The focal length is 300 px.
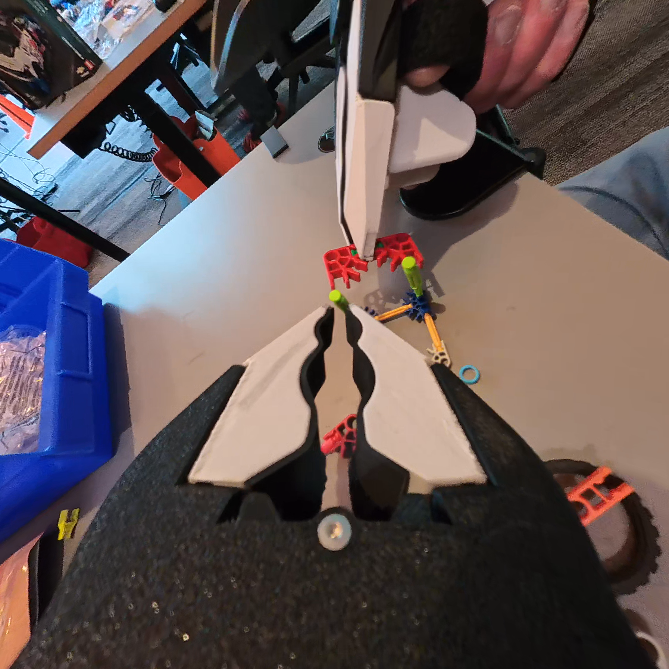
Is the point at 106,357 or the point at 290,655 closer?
the point at 290,655

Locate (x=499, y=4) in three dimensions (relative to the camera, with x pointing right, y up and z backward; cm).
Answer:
(7.0, 14.0, -12.8)

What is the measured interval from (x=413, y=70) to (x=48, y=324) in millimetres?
314

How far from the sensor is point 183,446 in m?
0.070

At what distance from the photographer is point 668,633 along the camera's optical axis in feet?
0.314

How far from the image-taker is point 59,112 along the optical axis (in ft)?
3.371

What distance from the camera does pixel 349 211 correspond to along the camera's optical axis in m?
0.145

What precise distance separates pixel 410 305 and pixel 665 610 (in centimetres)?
15.1

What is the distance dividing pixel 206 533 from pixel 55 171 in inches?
178.31

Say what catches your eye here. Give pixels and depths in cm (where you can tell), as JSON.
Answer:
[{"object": "lime-green rod", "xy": [339, 300]}, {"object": "pale worktop", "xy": [253, 230], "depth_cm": 27.2}]

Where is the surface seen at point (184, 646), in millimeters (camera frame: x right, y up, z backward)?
(-20, -41, -40)

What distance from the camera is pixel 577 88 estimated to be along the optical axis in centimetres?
100.3

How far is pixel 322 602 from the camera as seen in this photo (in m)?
0.043

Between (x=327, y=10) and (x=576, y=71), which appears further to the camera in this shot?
(x=576, y=71)

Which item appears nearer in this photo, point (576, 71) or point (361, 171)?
point (361, 171)

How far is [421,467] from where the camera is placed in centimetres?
6.5

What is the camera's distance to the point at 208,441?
0.071 m

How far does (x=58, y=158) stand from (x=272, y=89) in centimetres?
310.6
